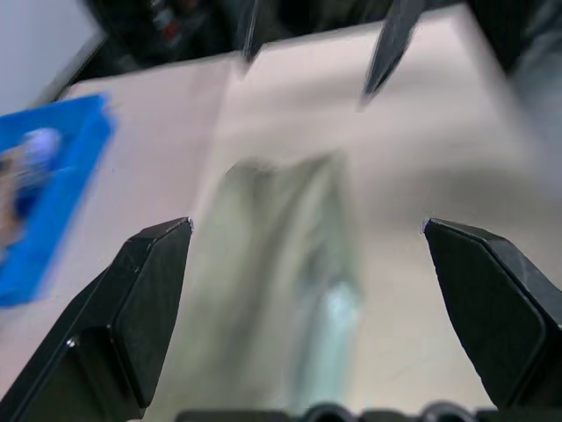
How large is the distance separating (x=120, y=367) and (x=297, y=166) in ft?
1.266

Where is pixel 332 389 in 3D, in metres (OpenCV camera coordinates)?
(0.041, 0.140, 0.272)

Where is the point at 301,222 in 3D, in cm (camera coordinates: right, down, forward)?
(2.3, 1.2, 37.7)

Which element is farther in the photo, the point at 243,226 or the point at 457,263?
the point at 243,226

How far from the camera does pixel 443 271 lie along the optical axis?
0.095m

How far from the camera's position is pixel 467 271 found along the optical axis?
0.269 feet

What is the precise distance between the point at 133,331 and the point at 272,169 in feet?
1.271

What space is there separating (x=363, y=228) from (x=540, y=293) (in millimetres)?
295

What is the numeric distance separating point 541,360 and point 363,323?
0.812 ft

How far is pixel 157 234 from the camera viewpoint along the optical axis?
82 millimetres

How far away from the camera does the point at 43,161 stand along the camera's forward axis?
52.4 centimetres

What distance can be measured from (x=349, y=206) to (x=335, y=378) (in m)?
0.175

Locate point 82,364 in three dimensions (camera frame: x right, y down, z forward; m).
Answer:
(-0.033, 0.025, 0.057)

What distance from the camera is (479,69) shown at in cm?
50.3

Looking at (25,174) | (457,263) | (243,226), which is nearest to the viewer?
(457,263)

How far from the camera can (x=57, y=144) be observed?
1.887ft

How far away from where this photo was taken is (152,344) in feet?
0.234

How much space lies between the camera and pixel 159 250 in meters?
0.078

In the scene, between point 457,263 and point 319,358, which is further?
point 319,358

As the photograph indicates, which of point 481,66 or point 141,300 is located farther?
point 481,66

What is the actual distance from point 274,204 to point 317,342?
167mm

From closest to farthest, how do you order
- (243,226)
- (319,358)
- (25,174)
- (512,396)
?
(512,396), (319,358), (243,226), (25,174)

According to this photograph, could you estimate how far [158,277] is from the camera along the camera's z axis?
76 mm
